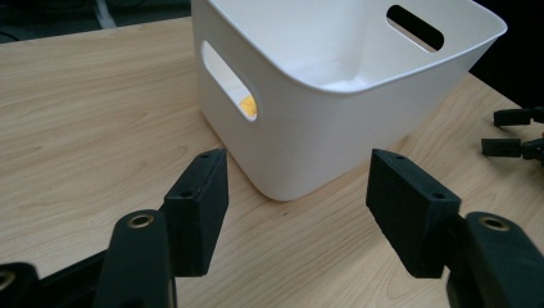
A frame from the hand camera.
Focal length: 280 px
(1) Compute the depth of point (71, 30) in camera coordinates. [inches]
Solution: 53
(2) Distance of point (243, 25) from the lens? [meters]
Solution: 0.29
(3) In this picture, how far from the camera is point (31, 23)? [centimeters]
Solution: 130
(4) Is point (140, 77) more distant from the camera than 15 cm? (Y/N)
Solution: Y
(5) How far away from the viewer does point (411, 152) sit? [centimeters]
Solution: 35
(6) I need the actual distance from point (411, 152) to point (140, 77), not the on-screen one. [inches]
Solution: 14
